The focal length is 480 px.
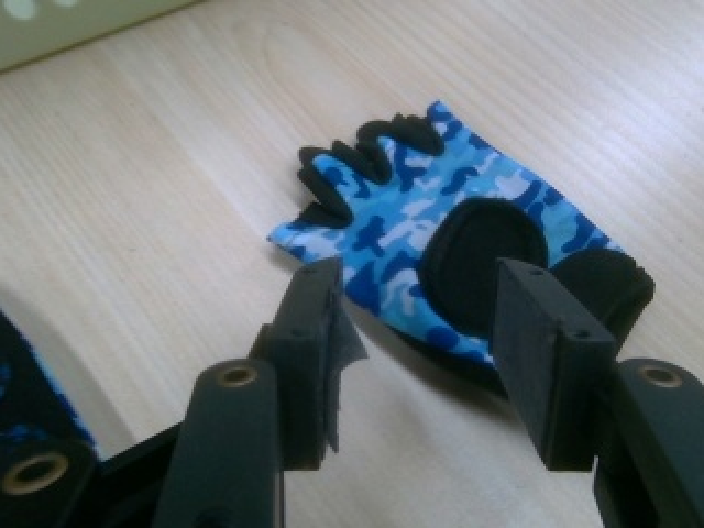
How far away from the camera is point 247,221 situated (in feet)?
0.550

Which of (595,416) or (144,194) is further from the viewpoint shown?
(144,194)

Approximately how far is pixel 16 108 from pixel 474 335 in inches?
7.08

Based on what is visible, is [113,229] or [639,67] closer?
[113,229]

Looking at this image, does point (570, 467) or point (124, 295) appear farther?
point (124, 295)

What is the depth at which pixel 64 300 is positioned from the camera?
0.485 feet

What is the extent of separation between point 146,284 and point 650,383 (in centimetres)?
13.9

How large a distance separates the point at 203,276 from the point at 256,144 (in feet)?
0.189

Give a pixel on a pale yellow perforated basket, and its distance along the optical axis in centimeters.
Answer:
[20,25], 17.4 centimeters

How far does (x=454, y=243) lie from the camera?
0.158 metres

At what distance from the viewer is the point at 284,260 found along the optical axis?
0.162 m

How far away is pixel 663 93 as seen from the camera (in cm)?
22.8

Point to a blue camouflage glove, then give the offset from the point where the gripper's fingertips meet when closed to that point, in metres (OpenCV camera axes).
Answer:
(408, 214), offset (0.006, -0.024, 0.053)

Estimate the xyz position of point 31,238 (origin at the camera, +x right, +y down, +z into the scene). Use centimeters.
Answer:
(-10.2, -0.8, 15.6)

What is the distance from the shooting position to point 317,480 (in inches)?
5.21

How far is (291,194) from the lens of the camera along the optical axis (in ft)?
0.574

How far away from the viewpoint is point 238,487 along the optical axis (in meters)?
0.050

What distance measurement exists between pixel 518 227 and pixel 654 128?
0.108 meters

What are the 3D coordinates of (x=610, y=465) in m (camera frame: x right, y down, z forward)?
(0.037, 0.029, 0.067)
